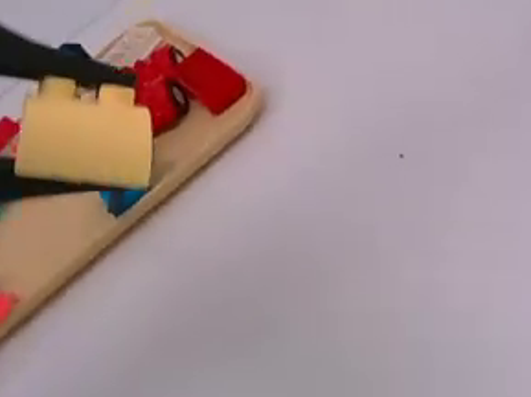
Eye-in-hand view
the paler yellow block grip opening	2.1 cm.
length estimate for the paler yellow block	3.1 cm.
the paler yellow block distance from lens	17.5 cm.
